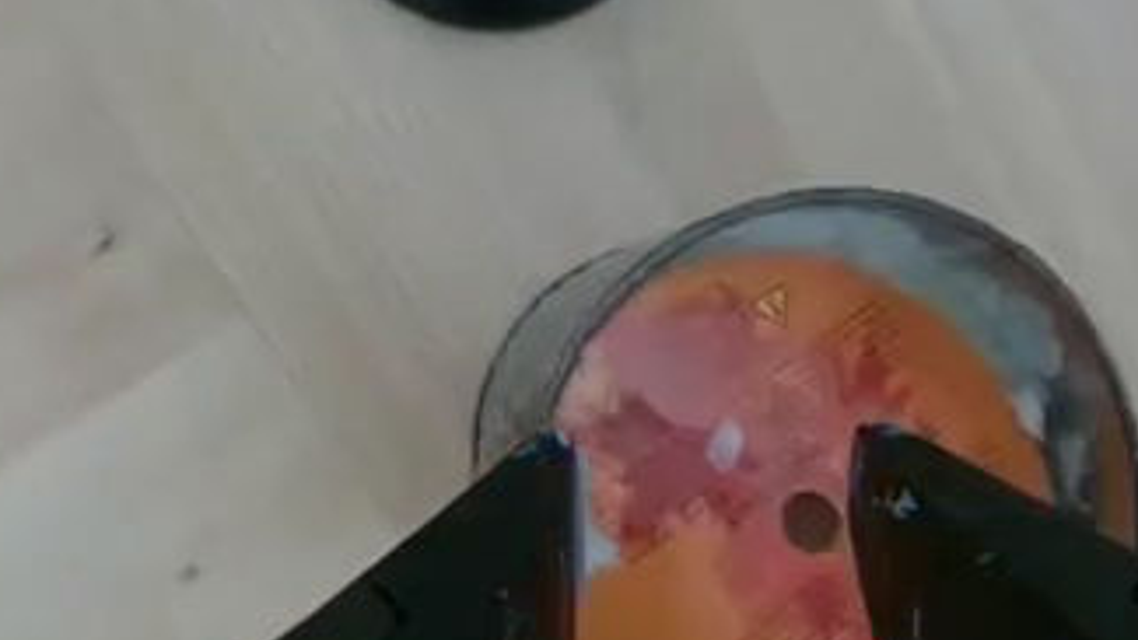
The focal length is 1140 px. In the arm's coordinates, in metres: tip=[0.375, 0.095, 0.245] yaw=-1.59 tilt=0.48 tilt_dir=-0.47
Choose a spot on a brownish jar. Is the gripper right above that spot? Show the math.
Brownish jar: pixel (803, 543)
Where the gripper would land: (651, 452)
Error right in the picture ≈ 0.017 m
Error up in the picture ≈ -0.011 m
Picture right, in the arm's axes = (cos(yaw), sin(yaw)) = (cos(-1.59), sin(-1.59)) = (-0.019, -1.000)
Picture up, in the arm's axes = (-sin(yaw), cos(yaw)) = (1.000, -0.019)
Move = error right × picture right + error up × picture up = 0.017 × (-0.019, -1.000) + (-0.011) × (1.000, -0.019) = (-0.011, -0.017) m
Goal = tip + move = (0.375, 0.095) + (-0.011, -0.017) = (0.364, 0.078) m
Distance to move = √((-0.011)² + (-0.017)²) = 0.02025 m
Lined up (within 0.02 m)? 0.02025 ≥ 0.02, so no
